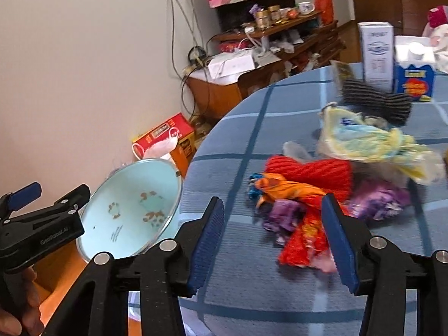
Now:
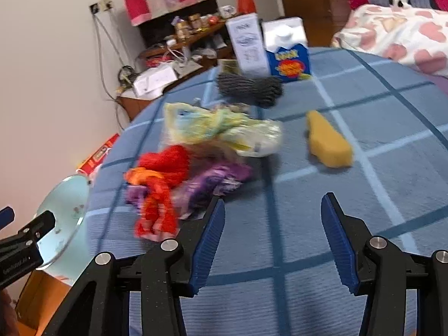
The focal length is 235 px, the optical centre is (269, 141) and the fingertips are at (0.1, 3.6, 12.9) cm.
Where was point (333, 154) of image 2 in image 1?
out of view
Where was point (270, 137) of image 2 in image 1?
[437, 166]
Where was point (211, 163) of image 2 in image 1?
[368, 183]
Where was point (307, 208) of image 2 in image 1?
out of view
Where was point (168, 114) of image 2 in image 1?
[329, 120]
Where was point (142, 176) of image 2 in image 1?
[302, 191]
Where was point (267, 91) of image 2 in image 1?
[403, 109]
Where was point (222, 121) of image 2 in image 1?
[401, 142]
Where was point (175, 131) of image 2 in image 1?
[335, 141]
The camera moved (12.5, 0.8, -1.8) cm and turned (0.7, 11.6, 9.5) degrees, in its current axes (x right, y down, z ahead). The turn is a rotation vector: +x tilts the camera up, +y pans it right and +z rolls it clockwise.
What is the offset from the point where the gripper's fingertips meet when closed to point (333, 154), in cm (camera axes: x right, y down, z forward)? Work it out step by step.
Match in image 1: out of view, so can't triangulate
Depth ≈ 22.9 cm
Right of the camera ≈ 6.4 cm
Down from the camera ≈ 1.3 cm
From the fingertips = (right, down, depth) − fingertips = (6.4, 1.3, 22.9) − (0.1, 3.6, 12.9) = (6.3, -2.3, 10.0) cm
If I closed now, would that point be between the fingertips? no
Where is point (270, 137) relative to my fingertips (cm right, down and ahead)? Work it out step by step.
Match in image 1: (437, 166)
Lens distortion: too large to triangulate
Depth ≈ 22.9 cm
Right of the camera = (x − centre x) × depth / focal length = (270 − 269) × 22.9 / 235 = 0.1 cm
Down from the camera = (y − centre y) × depth / focal length = (137 − 141) × 22.9 / 235 = -0.4 cm
From the fingertips = (right, down, depth) − fingertips = (0.1, -0.4, 22.9) − (0.1, 3.6, 12.9) = (0.0, -4.0, 10.0) cm
If I closed now, would that point be between the fingertips? no
